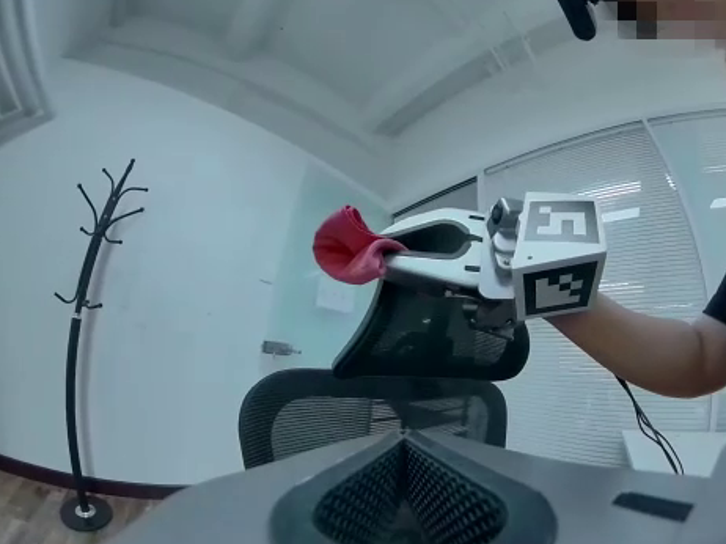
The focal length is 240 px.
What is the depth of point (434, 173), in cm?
183.0
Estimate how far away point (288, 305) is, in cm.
144.8
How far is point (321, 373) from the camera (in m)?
0.30
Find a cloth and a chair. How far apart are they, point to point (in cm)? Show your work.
Cloth: pixel (346, 246), depth ≈ 19.8 cm
Chair: pixel (366, 408), depth ≈ 32.9 cm
Difference in the image plane ≈ 19.9 cm
Depth difference = 32.9 - 19.8 = 13.1 cm
Distance = √(difference in the image plane² + depth difference²) = √(19.9² + 13.1²) = 23.8 cm
